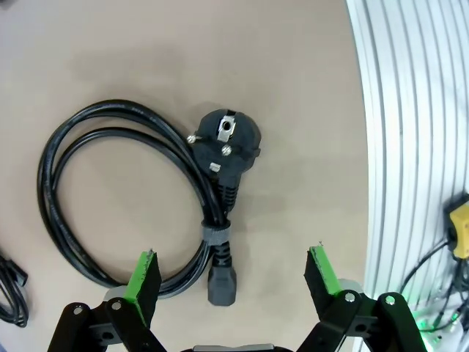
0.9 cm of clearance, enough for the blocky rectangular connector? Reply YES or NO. NO
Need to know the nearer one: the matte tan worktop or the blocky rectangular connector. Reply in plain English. Looks like the matte tan worktop.
